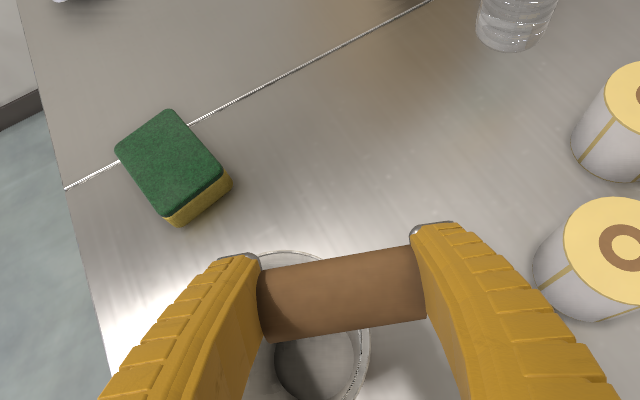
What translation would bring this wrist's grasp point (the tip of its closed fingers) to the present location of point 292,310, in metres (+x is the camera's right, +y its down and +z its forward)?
(-0.017, 0.011, -0.014)

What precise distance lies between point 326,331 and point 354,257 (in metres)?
0.030

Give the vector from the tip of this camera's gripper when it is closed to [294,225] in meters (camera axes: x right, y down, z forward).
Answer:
(-0.029, -0.009, 0.180)

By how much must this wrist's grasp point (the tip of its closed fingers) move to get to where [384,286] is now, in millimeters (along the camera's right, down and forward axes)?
(16, 1, -17)

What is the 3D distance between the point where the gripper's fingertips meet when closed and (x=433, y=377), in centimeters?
16.4

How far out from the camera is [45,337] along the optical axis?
4.157ft

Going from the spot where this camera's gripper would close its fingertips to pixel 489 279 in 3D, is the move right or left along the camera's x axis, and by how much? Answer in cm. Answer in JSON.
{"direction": "right", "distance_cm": 3.7}

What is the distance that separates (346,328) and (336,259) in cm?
2.6

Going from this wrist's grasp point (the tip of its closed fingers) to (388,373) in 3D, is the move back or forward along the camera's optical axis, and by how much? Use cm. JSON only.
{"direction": "forward", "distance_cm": 12.2}

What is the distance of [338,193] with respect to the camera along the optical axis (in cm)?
35.2

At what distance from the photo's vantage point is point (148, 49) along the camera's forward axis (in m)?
0.464

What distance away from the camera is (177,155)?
0.355 m

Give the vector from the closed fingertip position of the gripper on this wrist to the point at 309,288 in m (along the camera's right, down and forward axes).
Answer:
(-0.011, 0.003, -0.013)

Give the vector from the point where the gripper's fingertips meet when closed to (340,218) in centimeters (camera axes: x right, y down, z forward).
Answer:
(1.0, -1.5, 17.6)

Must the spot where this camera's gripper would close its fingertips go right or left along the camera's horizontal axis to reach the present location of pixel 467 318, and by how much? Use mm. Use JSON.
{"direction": "right", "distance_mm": 28}

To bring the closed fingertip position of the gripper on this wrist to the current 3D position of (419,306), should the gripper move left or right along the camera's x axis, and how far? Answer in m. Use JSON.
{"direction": "right", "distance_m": 0.029}

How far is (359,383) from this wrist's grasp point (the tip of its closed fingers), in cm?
5.9

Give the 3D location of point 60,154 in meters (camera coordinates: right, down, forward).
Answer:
(-0.263, -0.046, 0.418)

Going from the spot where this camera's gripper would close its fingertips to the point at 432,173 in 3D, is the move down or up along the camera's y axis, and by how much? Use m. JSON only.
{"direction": "up", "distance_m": 0.052}

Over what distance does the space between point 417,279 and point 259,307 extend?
0.059m
